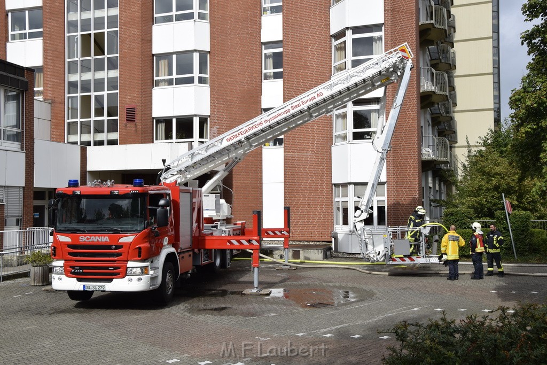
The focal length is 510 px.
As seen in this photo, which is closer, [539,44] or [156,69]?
[539,44]

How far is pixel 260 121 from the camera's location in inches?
606

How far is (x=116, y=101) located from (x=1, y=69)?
22.5 feet

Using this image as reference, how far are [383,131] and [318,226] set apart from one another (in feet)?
22.8

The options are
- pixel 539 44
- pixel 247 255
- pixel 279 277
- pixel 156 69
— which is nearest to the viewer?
pixel 539 44

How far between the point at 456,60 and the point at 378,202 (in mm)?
28987

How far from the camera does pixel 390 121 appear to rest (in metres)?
15.9

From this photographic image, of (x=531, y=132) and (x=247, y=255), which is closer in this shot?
(x=531, y=132)

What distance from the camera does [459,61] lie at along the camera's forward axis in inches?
1754

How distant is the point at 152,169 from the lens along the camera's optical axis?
22.3 metres

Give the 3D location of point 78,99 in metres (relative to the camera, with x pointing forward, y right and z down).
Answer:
(24.94, -9.55, -4.08)

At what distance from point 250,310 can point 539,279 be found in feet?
29.5

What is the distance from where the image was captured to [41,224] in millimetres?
22891

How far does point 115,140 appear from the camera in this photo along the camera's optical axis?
24.4 m

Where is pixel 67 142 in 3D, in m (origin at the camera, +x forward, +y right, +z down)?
(24.95, -10.10, -1.96)

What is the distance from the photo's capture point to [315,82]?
22078mm

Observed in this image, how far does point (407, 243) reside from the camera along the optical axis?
1551cm

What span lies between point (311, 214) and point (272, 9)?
9.58 m

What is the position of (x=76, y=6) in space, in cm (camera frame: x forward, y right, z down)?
(2522, -976, -869)

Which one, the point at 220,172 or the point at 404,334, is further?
the point at 220,172

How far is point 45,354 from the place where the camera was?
7.49 meters

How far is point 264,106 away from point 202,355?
665 inches

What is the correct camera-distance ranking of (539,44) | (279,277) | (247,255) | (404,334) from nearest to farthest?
(404,334)
(539,44)
(279,277)
(247,255)
